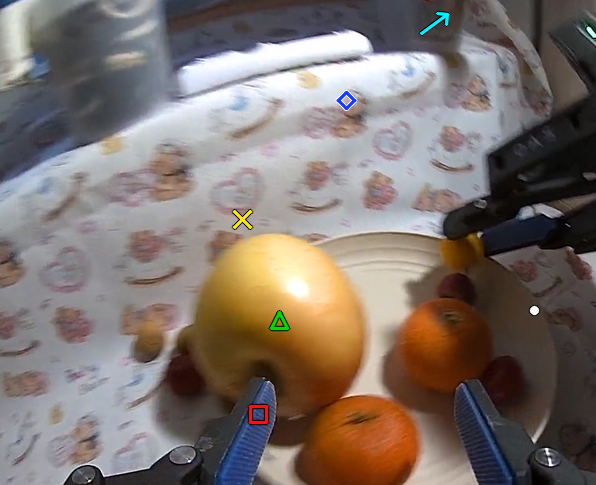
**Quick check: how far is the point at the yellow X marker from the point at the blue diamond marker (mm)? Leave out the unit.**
112

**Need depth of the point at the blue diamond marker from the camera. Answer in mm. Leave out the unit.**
245

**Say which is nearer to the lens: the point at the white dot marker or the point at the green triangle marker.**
point at the green triangle marker

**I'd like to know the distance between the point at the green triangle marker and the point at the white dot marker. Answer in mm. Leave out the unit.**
154

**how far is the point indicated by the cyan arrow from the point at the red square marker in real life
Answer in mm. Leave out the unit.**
314

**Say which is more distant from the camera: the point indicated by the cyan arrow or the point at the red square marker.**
point indicated by the cyan arrow

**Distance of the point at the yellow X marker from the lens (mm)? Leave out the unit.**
256

